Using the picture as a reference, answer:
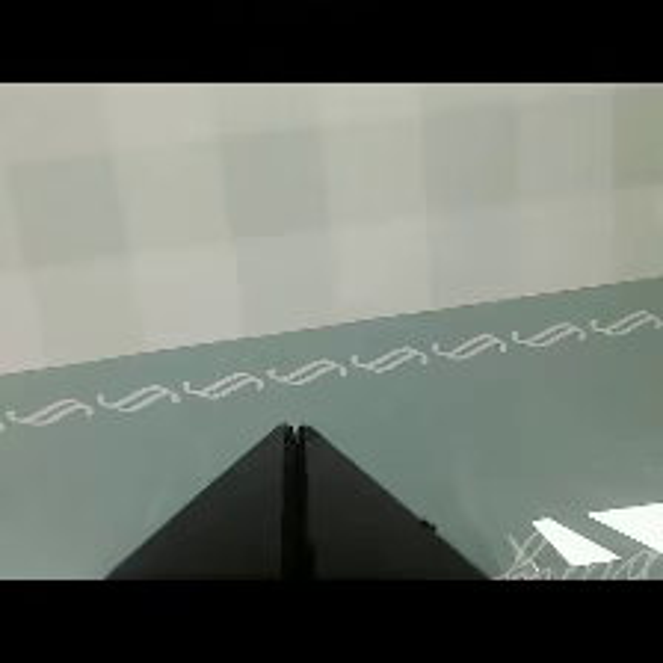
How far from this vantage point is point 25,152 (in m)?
0.26

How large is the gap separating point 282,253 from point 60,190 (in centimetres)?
8.7

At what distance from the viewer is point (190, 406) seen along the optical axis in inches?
11.57

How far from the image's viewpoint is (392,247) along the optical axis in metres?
0.29

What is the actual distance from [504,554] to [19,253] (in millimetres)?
248

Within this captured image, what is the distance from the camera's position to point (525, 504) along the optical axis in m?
0.32

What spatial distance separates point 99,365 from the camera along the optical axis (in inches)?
11.21

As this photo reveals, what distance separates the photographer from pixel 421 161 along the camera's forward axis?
0.28m

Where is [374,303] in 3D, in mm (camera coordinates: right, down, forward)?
(27, -16, 292)

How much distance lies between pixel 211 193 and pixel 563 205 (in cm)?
14.3

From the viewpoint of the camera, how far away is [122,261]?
0.28m

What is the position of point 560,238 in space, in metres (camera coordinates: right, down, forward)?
(0.104, -0.043, 0.295)

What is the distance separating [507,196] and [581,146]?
35mm

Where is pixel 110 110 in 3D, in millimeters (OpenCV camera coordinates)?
(-73, -85, 261)

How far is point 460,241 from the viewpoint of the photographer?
0.951 ft

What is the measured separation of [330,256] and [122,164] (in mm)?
87

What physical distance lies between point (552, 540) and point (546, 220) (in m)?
0.15

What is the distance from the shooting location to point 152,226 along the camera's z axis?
27.3cm
